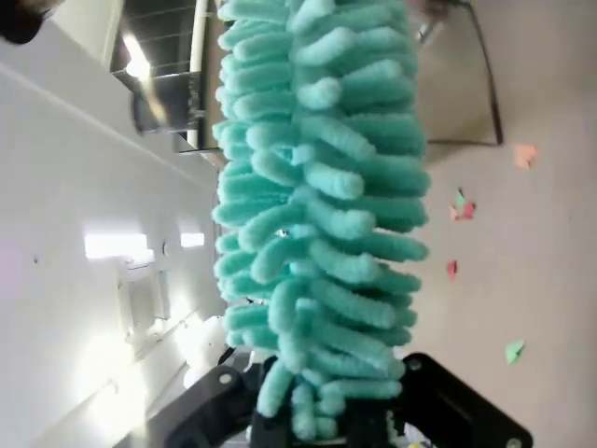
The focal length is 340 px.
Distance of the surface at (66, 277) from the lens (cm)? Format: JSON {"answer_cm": 183}
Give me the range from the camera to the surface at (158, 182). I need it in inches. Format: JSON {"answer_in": 135}
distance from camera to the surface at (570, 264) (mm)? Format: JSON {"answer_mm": 229}
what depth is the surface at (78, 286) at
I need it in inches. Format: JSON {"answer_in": 77}
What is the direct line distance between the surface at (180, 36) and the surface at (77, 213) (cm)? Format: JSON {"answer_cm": 440}
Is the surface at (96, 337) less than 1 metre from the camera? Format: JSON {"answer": false}
